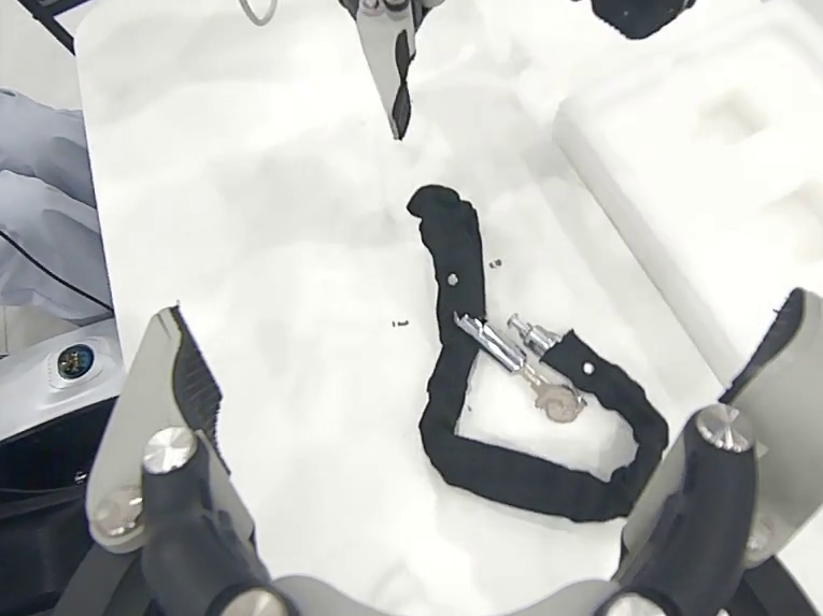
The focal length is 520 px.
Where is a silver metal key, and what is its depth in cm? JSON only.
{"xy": [555, 400], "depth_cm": 34.0}
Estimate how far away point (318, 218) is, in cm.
41.0
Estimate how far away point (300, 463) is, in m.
0.35
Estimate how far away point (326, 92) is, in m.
0.45
